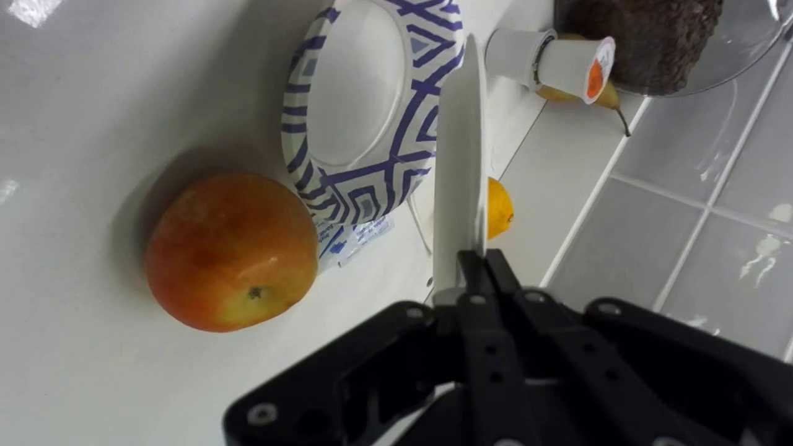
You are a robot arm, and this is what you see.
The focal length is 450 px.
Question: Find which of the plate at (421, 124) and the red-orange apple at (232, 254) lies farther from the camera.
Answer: The plate.

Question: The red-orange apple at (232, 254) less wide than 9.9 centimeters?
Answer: Yes.

